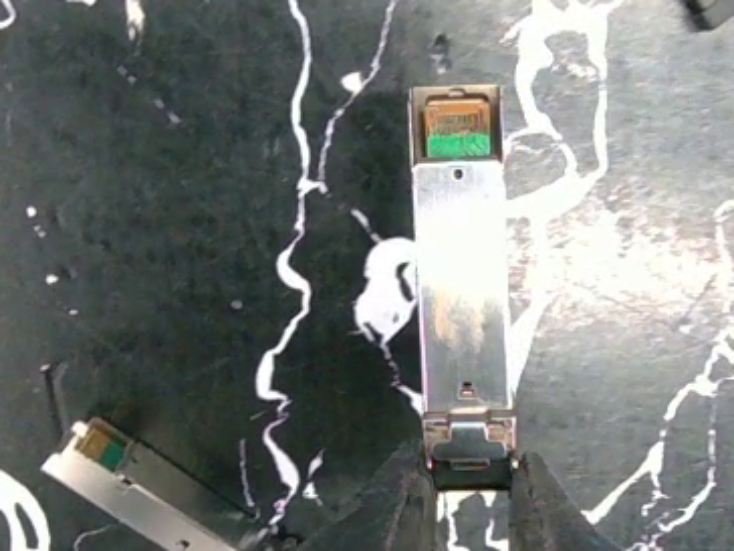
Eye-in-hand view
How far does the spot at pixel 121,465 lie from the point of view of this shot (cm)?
16.9 centimetres
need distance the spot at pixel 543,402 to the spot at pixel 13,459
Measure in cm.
10.6 centimetres
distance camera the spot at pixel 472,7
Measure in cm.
15.4 centimetres
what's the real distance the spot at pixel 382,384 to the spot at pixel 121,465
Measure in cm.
5.1 centimetres
